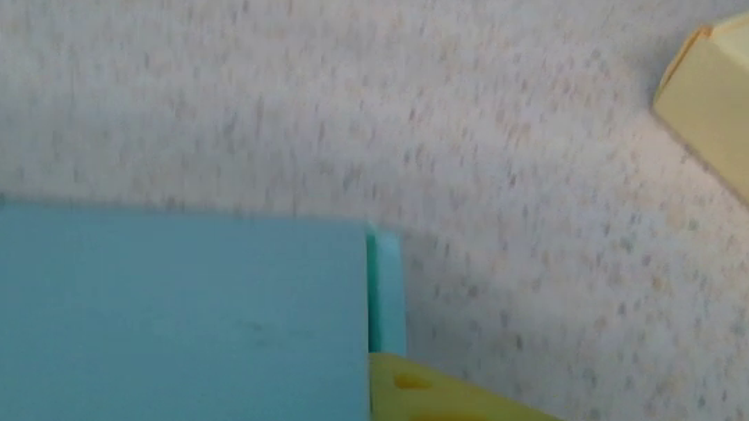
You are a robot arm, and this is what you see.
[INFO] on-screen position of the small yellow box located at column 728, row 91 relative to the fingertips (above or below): above
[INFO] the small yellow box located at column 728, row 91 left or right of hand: right
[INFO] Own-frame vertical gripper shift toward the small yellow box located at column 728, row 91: up
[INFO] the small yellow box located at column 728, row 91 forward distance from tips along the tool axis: 4.8 inches
